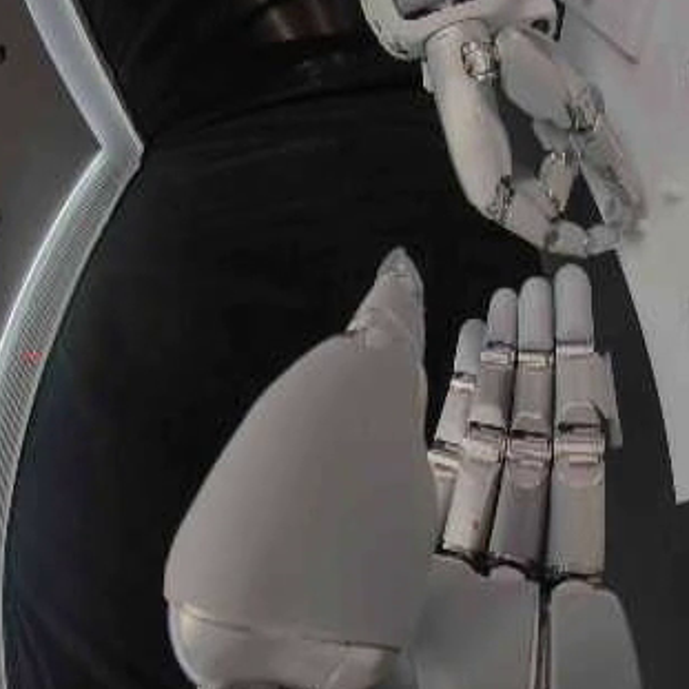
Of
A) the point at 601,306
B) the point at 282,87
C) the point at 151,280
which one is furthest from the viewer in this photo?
the point at 282,87

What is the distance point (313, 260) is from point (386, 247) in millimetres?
216

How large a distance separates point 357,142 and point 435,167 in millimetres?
326

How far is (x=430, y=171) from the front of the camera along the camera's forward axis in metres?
1.01

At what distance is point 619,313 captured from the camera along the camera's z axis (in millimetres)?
190

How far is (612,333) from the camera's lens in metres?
0.20

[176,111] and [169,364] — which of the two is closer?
[169,364]

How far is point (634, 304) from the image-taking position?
0.16 metres

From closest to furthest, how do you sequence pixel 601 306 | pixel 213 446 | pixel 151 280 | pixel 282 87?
pixel 601 306
pixel 213 446
pixel 151 280
pixel 282 87

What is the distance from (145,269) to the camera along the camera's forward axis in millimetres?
991

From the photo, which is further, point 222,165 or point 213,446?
point 222,165

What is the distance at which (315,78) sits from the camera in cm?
133.8

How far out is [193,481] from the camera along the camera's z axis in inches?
25.48

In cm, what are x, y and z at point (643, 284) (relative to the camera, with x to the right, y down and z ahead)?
(21.1, -4.1, 14.6)

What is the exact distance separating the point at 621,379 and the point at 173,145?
1901 millimetres

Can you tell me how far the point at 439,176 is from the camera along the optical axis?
99.5 centimetres

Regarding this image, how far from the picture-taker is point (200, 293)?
88.8cm

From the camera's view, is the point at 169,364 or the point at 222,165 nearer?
the point at 169,364

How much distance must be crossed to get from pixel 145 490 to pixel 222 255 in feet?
2.00

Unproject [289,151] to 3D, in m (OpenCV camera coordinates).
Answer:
(-0.238, -0.637, 1.157)

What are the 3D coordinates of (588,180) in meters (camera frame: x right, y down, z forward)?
(0.233, -0.137, 0.219)

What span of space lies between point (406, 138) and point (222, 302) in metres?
0.87

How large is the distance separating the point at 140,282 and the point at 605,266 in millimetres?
1249
